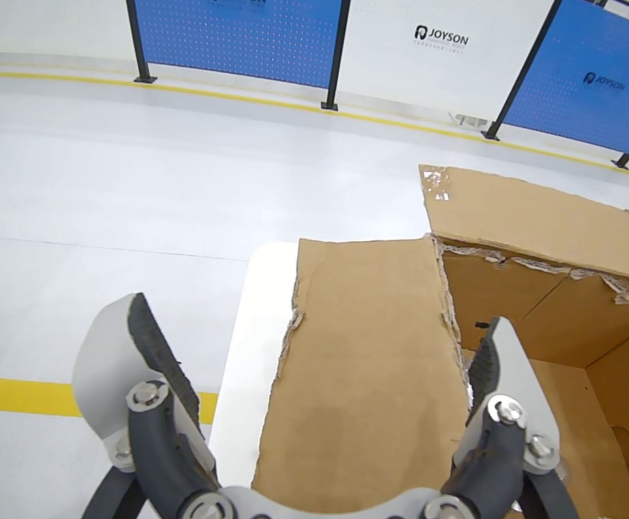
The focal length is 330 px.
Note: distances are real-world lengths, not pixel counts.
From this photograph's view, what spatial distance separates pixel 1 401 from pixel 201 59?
249.3 centimetres

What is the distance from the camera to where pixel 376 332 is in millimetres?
220

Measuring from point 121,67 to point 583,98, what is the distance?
3612 mm

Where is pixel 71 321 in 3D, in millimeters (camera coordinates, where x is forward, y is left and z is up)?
(1056, 806, -202)

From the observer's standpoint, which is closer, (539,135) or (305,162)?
(305,162)

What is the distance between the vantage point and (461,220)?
0.311 meters

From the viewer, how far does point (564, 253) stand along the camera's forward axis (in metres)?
0.304

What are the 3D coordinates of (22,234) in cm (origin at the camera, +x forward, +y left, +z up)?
(128.8, 116.0, 10.4)

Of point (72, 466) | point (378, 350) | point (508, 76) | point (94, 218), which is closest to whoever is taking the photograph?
point (378, 350)

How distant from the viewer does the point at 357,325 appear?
0.736ft

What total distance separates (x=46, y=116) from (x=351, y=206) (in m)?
1.866

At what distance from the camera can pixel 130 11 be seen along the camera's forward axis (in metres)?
2.315

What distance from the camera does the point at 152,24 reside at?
237.5 centimetres

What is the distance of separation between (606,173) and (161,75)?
388.7 cm

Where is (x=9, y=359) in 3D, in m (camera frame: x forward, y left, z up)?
(0.937, 0.933, -0.298)

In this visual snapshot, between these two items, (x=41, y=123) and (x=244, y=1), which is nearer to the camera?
(x=41, y=123)

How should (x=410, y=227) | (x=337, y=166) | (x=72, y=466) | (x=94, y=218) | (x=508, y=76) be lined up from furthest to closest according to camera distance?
(x=508, y=76) > (x=337, y=166) > (x=410, y=227) > (x=94, y=218) > (x=72, y=466)

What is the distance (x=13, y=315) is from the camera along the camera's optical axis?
1041 millimetres

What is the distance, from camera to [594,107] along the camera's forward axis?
2.684 meters

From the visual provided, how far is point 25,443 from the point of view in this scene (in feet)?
2.596

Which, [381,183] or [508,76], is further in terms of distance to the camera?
[508,76]

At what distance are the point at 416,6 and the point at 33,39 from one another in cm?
268.0

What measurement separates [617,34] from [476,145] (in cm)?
123.0
